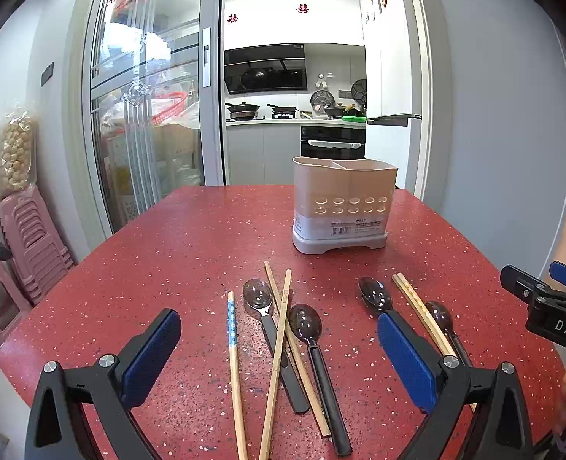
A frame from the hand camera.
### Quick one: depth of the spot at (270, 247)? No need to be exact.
That's 37 centimetres.

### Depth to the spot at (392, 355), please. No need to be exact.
The spot at (392, 355) sits about 9 centimetres away.

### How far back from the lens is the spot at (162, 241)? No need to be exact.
Roughly 40 centimetres.

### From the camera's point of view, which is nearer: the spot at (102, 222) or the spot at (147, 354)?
The nearer one is the spot at (147, 354).

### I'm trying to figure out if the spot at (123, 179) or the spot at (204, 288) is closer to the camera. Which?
Going with the spot at (204, 288).

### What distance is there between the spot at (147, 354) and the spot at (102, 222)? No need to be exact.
Just about 123 centimetres.

